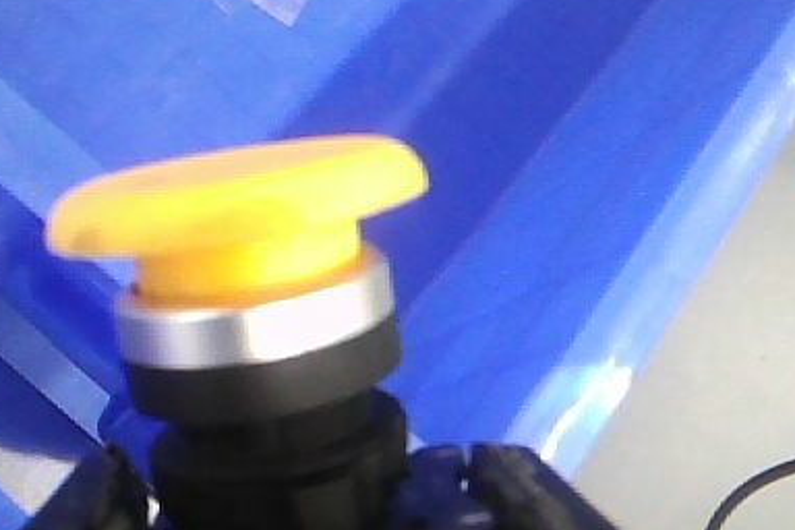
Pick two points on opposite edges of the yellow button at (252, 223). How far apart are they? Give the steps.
Physical size ≈ 3.7 cm
Endpoints: (70, 254), (413, 197)
Size in pixels = √((413 - 70)² + (254 - 197)²) = 348 px
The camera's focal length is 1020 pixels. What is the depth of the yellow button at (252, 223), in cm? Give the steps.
Distance = focal length · physical size / size in pixels = 1020 · 3.7 / 348 = 10.8 cm
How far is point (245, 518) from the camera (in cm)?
10.7
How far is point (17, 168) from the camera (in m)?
0.18
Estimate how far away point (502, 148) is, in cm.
42.0
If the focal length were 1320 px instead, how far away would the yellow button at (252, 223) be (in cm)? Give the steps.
Distance = focal length · physical size / size in pixels = 1320 · 3.7 / 348 = 14.0 cm
